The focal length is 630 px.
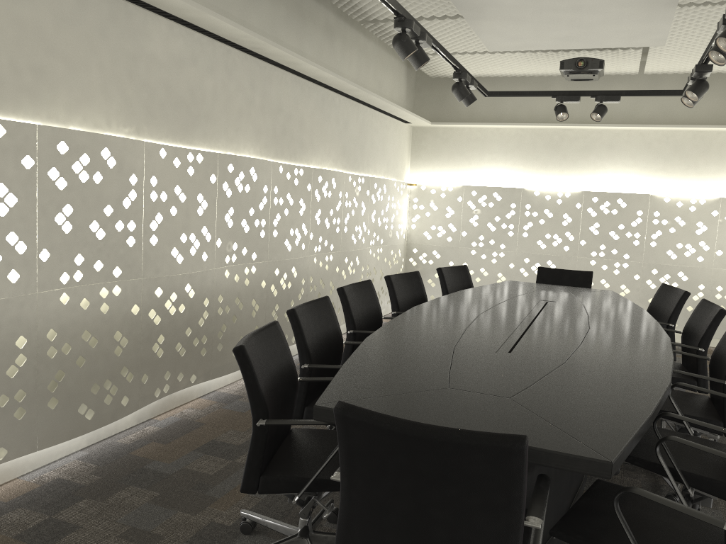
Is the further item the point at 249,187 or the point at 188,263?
the point at 249,187

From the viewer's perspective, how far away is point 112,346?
2886mm

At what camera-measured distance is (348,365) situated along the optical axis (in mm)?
2059

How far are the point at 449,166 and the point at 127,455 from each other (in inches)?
191

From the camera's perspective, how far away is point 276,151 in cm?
421

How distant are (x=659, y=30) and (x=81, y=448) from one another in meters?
3.50

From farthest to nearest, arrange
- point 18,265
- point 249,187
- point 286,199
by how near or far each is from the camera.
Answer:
point 286,199, point 249,187, point 18,265

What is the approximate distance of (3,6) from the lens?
2292 millimetres

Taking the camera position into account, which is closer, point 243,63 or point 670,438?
point 670,438

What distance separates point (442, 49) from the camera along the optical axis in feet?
11.8

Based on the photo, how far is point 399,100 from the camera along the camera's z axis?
6.42 meters

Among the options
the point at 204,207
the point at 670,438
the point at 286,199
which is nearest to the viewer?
the point at 670,438

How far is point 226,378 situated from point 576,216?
3.94 metres

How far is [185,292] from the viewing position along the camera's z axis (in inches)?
131

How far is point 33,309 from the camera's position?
246 cm

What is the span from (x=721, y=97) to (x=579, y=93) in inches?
79.7

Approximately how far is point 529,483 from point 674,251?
15.6 ft

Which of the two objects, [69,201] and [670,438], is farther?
[69,201]

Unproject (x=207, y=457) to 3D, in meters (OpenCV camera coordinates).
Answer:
(-0.70, 0.84, 2.84)

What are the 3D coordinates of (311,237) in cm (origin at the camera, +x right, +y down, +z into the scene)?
(-40, -26, 483)

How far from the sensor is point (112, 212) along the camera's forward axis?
2805 mm

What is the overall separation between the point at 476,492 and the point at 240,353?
2.68ft

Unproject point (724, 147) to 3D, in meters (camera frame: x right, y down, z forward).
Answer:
(3.34, -1.15, 5.82)
